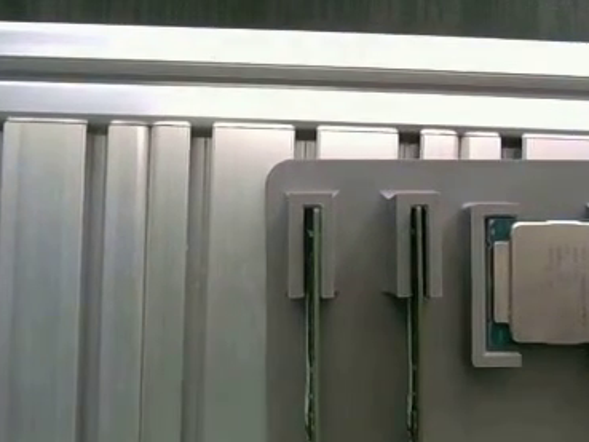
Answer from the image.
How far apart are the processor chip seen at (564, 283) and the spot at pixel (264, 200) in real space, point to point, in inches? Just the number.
4.4
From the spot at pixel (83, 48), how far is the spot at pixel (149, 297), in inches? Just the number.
3.9
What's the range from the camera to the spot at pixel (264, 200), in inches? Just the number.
9.4
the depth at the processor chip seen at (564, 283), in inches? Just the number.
8.5
